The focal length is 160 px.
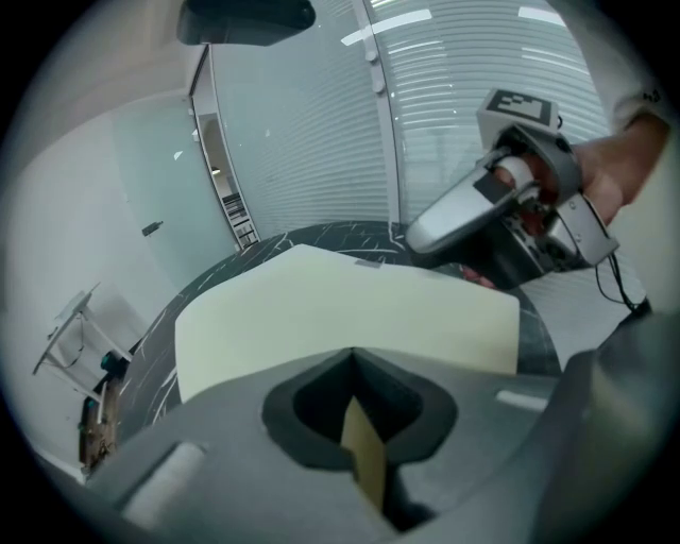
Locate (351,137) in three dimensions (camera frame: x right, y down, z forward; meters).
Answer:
(0.016, -0.399, 0.400)

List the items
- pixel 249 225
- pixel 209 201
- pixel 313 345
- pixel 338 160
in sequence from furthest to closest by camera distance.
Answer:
pixel 249 225 → pixel 209 201 → pixel 338 160 → pixel 313 345

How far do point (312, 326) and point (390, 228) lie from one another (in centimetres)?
36.7

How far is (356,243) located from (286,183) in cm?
53.2

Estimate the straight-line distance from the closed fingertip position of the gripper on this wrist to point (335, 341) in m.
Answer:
0.017

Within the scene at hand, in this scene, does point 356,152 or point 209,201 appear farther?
point 209,201

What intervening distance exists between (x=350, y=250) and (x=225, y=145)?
1171mm

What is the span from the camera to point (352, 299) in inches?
5.43

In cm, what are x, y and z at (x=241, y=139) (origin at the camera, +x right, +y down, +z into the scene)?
(-57.1, -71.8, 64.2)

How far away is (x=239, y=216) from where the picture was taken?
1877mm

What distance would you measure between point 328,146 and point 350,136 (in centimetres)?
8.8

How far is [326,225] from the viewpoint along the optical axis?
0.536 m

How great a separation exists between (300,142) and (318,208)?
270mm

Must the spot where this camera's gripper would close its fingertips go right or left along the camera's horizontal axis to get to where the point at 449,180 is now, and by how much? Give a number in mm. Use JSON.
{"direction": "right", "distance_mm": 251}

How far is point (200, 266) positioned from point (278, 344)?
1988 millimetres

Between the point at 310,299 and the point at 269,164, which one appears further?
the point at 269,164

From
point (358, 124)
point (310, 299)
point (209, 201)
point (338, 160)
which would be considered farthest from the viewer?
point (209, 201)

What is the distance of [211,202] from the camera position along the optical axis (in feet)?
4.425

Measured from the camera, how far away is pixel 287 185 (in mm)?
664

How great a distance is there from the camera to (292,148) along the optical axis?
0.528 meters

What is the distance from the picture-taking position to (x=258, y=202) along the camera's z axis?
879 millimetres

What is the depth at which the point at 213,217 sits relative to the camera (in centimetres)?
139.7

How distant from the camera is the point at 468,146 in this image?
0.842 ft

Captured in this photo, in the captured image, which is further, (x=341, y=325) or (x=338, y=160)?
(x=338, y=160)

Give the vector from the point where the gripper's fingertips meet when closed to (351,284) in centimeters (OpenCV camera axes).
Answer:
(-0.3, -4.0, 3.9)

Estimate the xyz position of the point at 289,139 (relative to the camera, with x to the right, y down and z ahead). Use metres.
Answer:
(-0.222, -0.515, 0.510)
